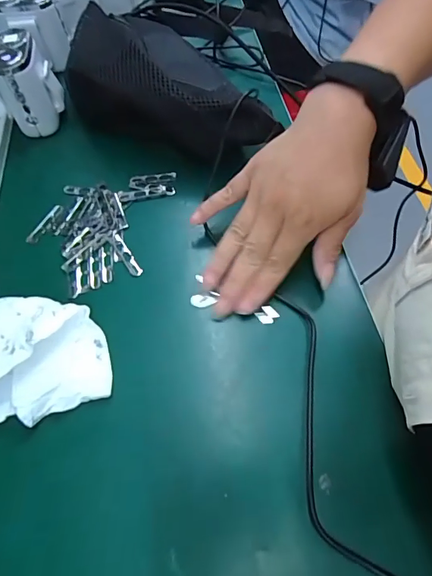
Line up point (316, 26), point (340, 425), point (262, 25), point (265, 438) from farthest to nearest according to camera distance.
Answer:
point (316, 26) → point (262, 25) → point (340, 425) → point (265, 438)

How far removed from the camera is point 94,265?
0.345 m

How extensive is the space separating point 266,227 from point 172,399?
0.448 feet

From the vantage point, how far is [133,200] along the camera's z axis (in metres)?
0.372

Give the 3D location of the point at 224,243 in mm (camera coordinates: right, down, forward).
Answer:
(7, -36, 316)

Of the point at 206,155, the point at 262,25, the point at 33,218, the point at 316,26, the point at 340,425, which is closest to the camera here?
the point at 340,425

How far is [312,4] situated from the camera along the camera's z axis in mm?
704

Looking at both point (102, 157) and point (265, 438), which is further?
point (102, 157)

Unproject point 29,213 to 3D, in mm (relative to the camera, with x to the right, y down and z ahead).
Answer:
(-184, -76, 410)

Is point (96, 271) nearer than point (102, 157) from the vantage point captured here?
Yes

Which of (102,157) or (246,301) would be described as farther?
(102,157)

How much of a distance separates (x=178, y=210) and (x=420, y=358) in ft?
0.791

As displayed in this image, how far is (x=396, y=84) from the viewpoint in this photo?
0.843 ft

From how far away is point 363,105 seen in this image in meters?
0.256

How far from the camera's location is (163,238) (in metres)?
0.355

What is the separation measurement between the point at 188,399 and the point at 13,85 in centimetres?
31.5

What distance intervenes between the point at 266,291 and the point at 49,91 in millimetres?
300

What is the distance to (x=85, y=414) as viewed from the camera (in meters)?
0.292

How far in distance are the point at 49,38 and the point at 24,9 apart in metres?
0.035

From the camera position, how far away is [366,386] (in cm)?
31.4

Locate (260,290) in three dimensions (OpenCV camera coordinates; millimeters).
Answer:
(34, 1, 307)

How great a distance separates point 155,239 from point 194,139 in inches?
3.84

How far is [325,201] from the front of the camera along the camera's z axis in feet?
0.913
